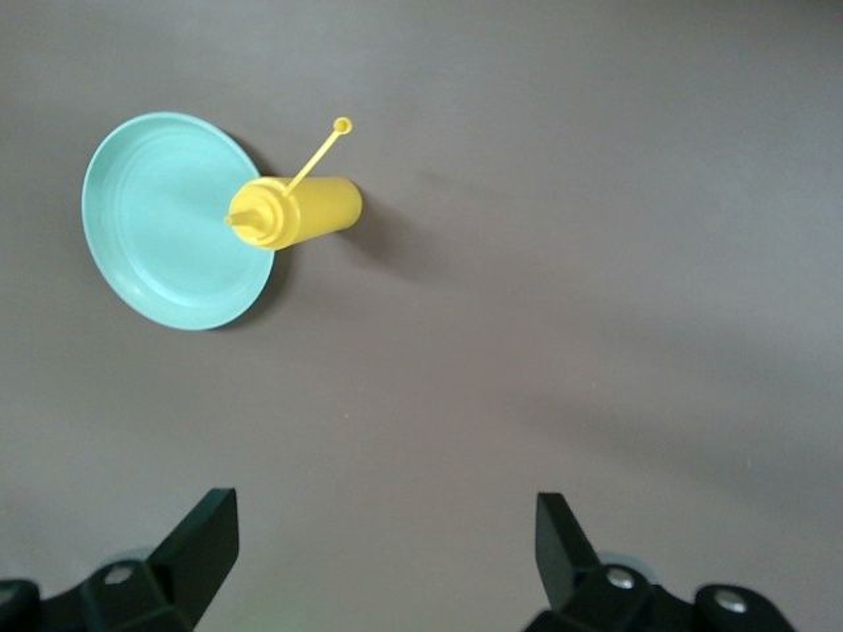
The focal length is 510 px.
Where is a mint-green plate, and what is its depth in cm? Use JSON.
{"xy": [165, 174], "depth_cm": 47.7}
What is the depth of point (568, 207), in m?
0.42
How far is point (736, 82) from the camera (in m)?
0.38
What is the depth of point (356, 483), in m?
0.54
